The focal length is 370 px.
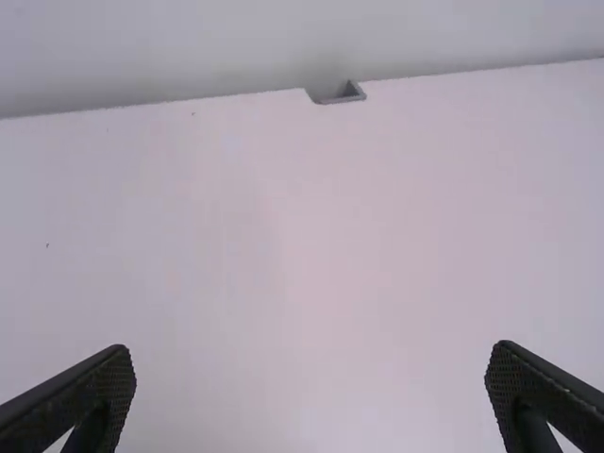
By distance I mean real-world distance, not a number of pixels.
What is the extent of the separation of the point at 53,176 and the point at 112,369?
0.817 ft

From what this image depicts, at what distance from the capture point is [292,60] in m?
0.391

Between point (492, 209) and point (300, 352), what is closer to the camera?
point (300, 352)

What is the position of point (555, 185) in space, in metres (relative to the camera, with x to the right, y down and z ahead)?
(0.260, -0.047, 0.387)

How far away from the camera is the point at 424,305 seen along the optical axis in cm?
27.3

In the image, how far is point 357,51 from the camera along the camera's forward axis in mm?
415

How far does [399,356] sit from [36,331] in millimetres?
223

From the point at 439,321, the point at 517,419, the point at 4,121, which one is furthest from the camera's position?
the point at 4,121

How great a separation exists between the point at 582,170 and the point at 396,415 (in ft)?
1.203

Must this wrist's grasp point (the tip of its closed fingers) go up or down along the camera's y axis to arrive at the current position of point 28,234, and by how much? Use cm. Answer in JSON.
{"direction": "up", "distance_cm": 3.1}

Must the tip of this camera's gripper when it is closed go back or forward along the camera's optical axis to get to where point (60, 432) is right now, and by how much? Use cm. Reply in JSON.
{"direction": "back", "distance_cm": 2.7}

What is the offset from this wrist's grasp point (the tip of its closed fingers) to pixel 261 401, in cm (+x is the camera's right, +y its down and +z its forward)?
(-2.9, 6.6, 11.9)

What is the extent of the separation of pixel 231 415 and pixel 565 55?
0.701m

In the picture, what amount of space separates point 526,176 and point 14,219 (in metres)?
0.452

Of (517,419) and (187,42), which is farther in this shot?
(187,42)

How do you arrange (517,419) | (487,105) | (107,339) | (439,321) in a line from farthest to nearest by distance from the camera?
(487,105), (439,321), (107,339), (517,419)

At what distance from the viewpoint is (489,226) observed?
0.332 meters

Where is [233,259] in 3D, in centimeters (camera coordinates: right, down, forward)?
(-5.5, 2.1, 26.4)

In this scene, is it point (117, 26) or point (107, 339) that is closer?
point (107, 339)

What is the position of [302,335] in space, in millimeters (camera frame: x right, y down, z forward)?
(-5, 69, 242)

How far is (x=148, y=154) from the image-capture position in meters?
0.304

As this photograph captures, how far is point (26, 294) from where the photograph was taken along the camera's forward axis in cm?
22.2

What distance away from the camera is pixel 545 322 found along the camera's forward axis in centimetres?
28.6

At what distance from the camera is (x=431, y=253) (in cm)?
30.2

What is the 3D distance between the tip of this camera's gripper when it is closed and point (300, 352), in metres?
0.147

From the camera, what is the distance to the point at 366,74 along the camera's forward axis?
446 millimetres

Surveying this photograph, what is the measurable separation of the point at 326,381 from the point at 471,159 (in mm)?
279
